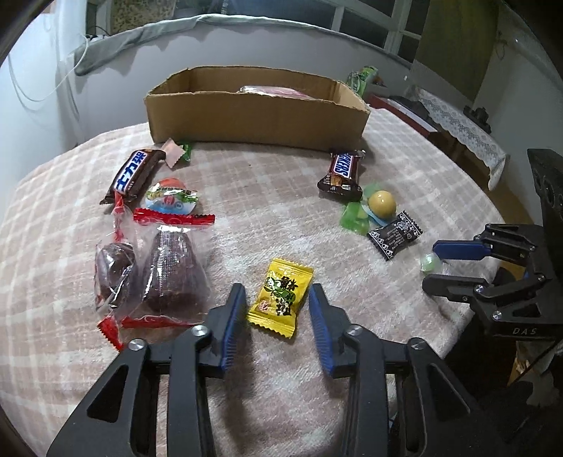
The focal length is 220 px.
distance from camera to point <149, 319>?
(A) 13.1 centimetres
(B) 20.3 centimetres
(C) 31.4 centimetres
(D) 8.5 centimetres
(D) 8.5 centimetres
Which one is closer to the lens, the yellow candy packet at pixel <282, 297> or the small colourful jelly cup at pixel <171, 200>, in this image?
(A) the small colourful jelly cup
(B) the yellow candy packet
(B) the yellow candy packet
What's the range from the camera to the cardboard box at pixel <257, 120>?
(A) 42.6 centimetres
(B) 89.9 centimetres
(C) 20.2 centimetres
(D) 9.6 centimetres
(C) 20.2 centimetres
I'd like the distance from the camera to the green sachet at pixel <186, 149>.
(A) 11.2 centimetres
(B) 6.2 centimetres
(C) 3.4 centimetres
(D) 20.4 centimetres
(D) 20.4 centimetres
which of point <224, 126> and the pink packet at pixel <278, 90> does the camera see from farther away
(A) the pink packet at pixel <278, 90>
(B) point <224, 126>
(A) the pink packet at pixel <278, 90>
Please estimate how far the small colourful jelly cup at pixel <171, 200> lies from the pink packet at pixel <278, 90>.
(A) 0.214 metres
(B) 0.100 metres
(A) 0.214 metres
